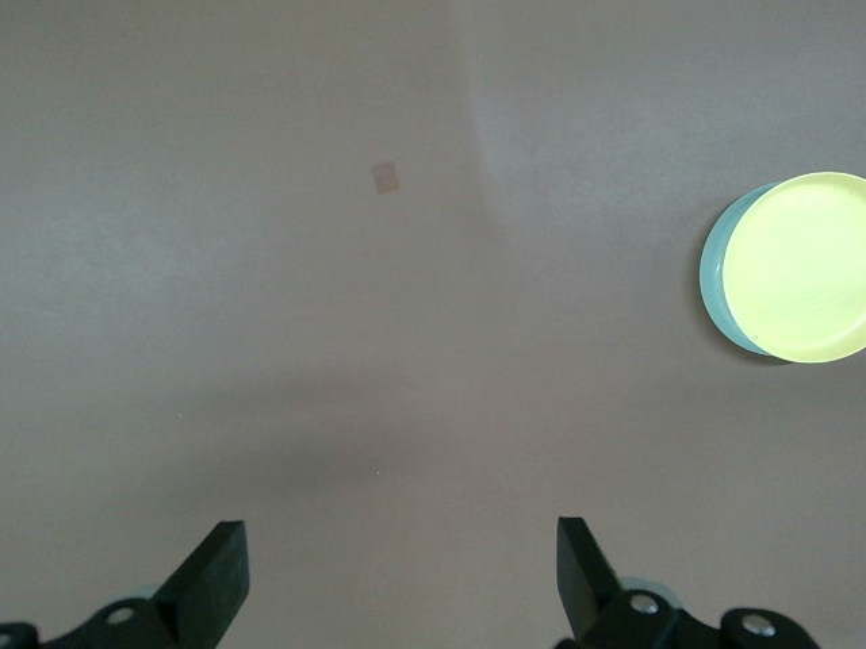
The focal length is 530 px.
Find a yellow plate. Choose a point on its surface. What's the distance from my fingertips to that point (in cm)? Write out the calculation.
Where the fingertips would meet: pixel (404, 528), depth ≈ 16.4 cm
Yellow plate: pixel (794, 256), depth ≈ 52.6 cm
Forward = object depth - fingertip depth = 52.6 - 16.4 = 36.2 cm
Right of the fingertips ≈ 37.2 cm
Down from the fingertips ≈ -13.7 cm
Total distance = √(forward² + right² + down²) = √(36.2² + 37.2² + (-13.7)²) = 53.7 cm
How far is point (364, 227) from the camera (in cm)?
54.6
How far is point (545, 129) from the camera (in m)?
0.529
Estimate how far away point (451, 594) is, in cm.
59.4
